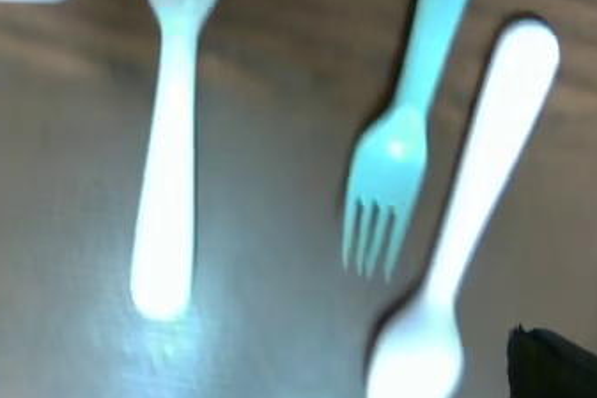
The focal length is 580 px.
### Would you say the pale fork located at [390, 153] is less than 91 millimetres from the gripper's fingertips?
No

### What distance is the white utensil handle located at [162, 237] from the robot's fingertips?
117 millimetres

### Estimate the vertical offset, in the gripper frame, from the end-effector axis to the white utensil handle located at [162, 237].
Down by 47 millimetres

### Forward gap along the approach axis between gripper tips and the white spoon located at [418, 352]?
91 millimetres

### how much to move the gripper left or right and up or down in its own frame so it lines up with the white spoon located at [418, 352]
Right by 68 millimetres, down by 89 millimetres

